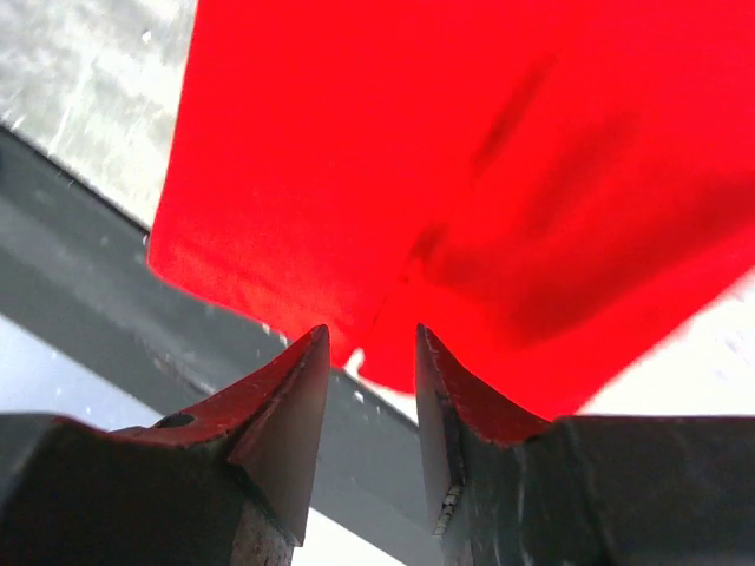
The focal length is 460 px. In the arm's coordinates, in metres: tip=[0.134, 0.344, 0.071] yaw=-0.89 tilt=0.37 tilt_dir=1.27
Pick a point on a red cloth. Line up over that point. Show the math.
Red cloth: pixel (520, 177)
Spot straight below the gripper: (405, 250)
Gap right in the picture ≈ 0.043 m
Gap up in the picture ≈ 0.036 m
Picture right, in the arm's axes = (cos(yaw), sin(yaw)) = (cos(-0.89), sin(-0.89)) = (0.629, -0.777)
Picture up, in the arm's axes = (-sin(yaw), cos(yaw)) = (0.777, 0.629)
Move = gap right · picture right + gap up · picture up = 0.043 · (0.629, -0.777) + 0.036 · (0.777, 0.629) = (0.055, -0.011) m
Goal = tip + move = (0.134, 0.344) + (0.055, -0.011) = (0.189, 0.333) m
Length of the move = √(0.055² + (-0.011)²) = 0.056 m
Lined up to begin with (within 0.02 m)? 0.056 ≥ 0.02, so no
